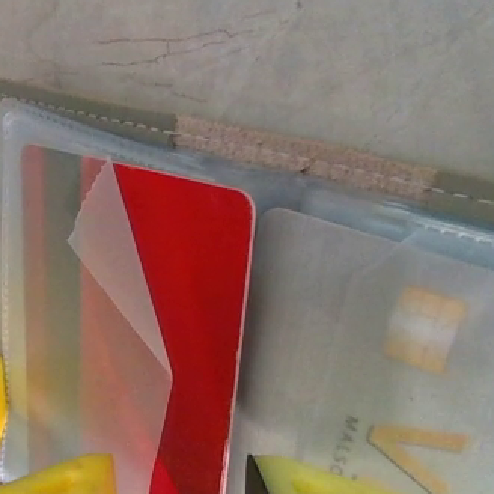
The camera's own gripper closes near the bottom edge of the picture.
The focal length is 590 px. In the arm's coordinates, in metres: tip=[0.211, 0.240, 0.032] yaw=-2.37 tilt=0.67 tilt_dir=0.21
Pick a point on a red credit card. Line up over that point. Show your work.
Red credit card: at (202, 353)
Going straight down, the gripper lands at: (214, 461)
Offset right in the picture ≈ -0.001 m
Offset up in the picture ≈ 0.019 m
Picture right, in the arm's axes = (cos(yaw), sin(yaw)) = (cos(-2.37), sin(-2.37)) = (-0.717, -0.697)
Picture up, in the arm's axes = (-sin(yaw), cos(yaw)) = (0.697, -0.717)
Move = offset right × picture right + offset up × picture up = -0.001 × (-0.717, -0.697) + 0.019 × (0.697, -0.717) = (0.014, -0.013) m
Target = tip + move = (0.211, 0.240) + (0.014, -0.013) = (0.225, 0.227) m
Length of the move = √(0.014² + (-0.013)²) = 0.019 m
Lined up already (within 0.02 m)? 0.019 < 0.02, so yes
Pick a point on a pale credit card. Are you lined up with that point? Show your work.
Pale credit card: at (452, 396)
Going straight down, the gripper lands at: (214, 461)
Offset right in the picture ≈ 0.037 m
Offset up in the picture ≈ 0.017 m
Picture right, in the arm's axes = (cos(yaw), sin(yaw)) = (cos(-2.37), sin(-2.37)) = (-0.717, -0.697)
Picture up, in the arm's axes = (-sin(yaw), cos(yaw)) = (0.697, -0.717)
Move = offset right × picture right + offset up × picture up = 0.037 × (-0.717, -0.697) + 0.017 × (0.697, -0.717) = (-0.015, -0.038) m
Target = tip + move = (0.211, 0.240) + (-0.015, -0.038) = (0.196, 0.202) m
Length of the move = √((-0.015)² + (-0.038)²) = 0.041 m
Lined up (within 0.02 m)? 0.041 ≥ 0.02, so no
